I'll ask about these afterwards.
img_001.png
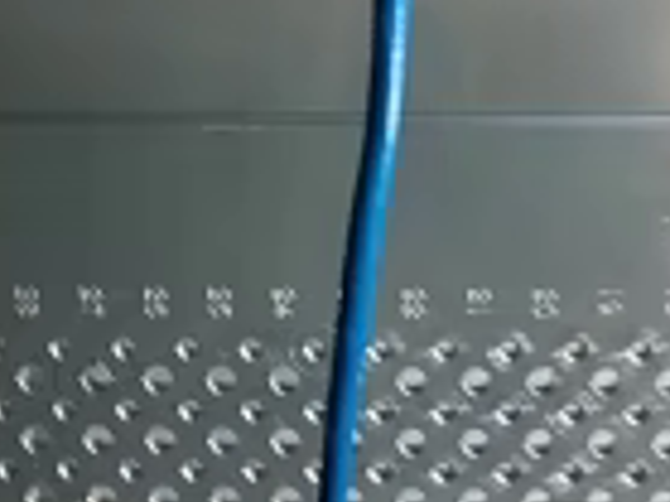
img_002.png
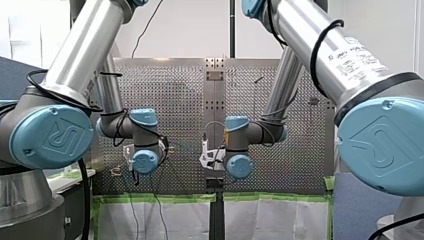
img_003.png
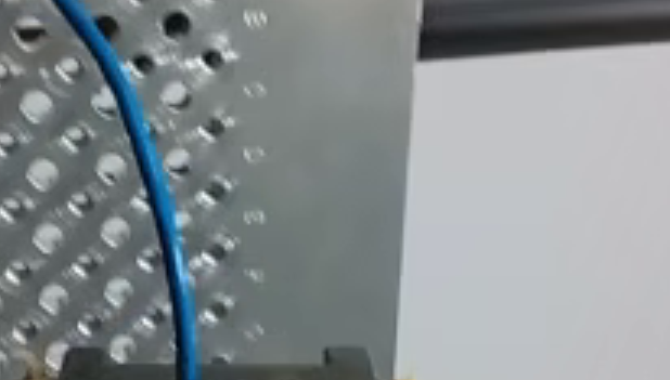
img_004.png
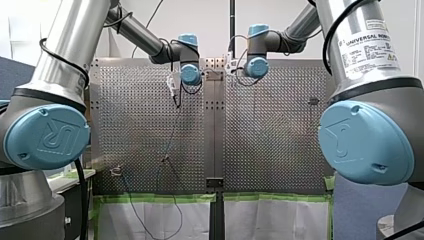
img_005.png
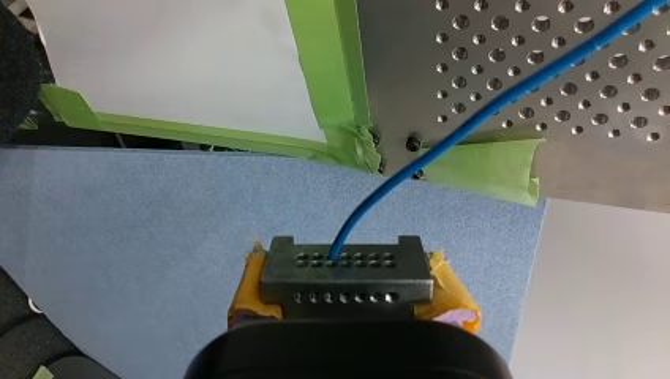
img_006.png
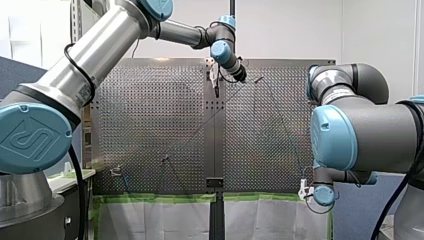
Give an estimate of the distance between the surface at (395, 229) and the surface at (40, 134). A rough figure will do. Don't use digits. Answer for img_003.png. Twelve centimetres.
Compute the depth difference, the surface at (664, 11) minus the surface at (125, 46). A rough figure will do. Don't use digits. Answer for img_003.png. Eight centimetres.
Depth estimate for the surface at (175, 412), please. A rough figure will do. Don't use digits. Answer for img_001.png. Forty-five centimetres.
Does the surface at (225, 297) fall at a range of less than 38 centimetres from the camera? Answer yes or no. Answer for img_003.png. Yes.
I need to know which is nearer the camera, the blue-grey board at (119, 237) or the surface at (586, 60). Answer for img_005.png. The surface at (586, 60).
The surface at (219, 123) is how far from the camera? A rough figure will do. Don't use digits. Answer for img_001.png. Forty-four centimetres.
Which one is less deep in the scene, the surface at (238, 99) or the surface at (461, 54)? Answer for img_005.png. The surface at (461, 54).
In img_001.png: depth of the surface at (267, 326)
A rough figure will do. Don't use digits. Forty-five centimetres.
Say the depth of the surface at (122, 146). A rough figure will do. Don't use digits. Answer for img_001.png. Forty-four centimetres.
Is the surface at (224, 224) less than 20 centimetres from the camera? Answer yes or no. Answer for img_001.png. No.
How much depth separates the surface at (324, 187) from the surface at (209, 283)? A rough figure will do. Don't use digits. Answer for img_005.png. Fourteen centimetres.
